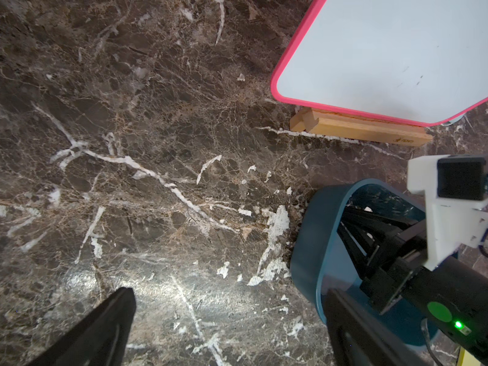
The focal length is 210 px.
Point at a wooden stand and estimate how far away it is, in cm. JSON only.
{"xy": [321, 122], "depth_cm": 20.9}
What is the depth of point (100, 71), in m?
0.195
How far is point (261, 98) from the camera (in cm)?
25.2
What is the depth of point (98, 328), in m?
0.072
